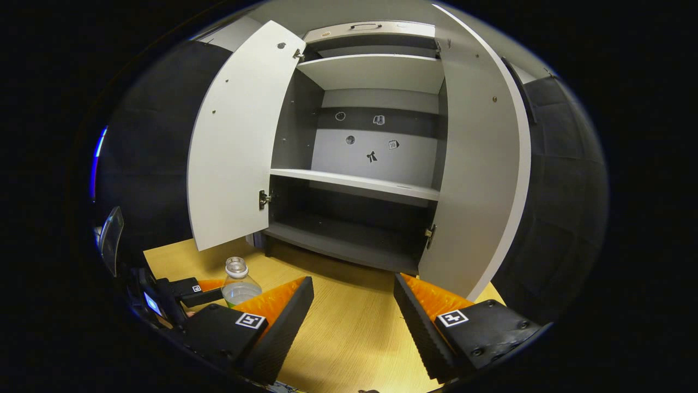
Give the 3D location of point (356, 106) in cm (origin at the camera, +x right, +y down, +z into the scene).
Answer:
(2.6, -41.6, 58.5)

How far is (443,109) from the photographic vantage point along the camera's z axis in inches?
16.20

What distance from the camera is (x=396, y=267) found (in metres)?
0.417

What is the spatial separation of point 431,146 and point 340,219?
467 mm

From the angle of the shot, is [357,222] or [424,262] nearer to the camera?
[424,262]

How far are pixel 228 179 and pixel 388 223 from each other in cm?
54.9

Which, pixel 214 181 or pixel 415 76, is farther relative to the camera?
pixel 415 76

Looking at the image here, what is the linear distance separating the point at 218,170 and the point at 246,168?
84 mm

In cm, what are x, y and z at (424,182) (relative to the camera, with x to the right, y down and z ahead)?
(26.1, -7.3, 57.1)

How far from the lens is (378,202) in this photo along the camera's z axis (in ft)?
2.080

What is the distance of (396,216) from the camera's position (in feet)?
2.051

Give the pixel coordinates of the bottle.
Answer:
(238, 281)

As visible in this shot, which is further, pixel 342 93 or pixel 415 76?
pixel 342 93

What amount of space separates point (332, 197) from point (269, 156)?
311 millimetres

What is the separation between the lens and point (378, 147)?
0.594 m

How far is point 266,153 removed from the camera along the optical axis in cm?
43.6

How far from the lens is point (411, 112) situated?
1.755ft

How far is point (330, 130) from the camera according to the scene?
0.631 m
